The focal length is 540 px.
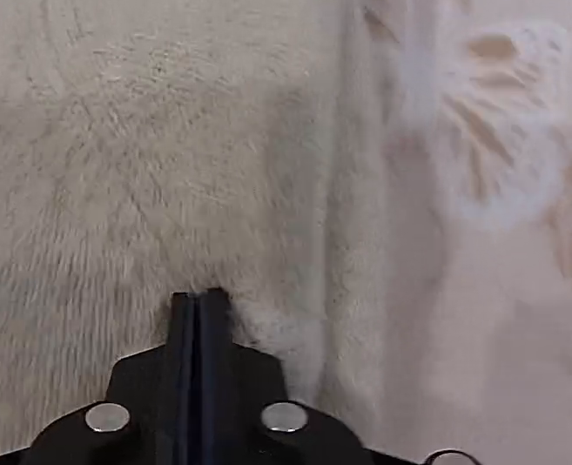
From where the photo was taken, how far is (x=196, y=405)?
0.089 metres

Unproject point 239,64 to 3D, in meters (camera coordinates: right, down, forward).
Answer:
(-0.011, -0.042, 0.130)

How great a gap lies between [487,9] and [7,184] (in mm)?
156

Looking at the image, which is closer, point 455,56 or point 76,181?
point 76,181

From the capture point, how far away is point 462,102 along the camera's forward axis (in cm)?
14.4

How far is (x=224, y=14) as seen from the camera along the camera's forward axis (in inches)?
5.31

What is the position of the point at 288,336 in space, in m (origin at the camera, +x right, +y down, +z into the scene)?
(0.001, 0.022, 0.112)

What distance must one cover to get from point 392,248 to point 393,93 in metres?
0.045

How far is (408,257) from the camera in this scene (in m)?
0.131

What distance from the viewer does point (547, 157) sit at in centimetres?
13.8

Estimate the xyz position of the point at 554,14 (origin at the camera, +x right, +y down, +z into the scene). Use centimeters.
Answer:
(9.5, -7.1, 15.8)

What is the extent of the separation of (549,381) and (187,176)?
0.338ft

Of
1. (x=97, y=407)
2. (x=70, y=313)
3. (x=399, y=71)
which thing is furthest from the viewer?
(x=399, y=71)

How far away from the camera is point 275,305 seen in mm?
113

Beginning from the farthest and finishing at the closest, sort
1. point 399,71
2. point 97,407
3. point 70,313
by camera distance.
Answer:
point 399,71 → point 70,313 → point 97,407

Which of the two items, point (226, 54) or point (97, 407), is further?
point (226, 54)

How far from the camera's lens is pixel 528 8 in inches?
6.20

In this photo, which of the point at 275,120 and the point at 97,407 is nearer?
the point at 97,407

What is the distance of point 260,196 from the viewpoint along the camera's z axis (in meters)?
0.120

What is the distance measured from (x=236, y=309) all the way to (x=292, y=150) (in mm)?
38

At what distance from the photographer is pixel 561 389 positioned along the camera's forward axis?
12.0cm

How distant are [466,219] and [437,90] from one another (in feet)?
0.127

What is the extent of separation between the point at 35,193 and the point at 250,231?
5.8cm
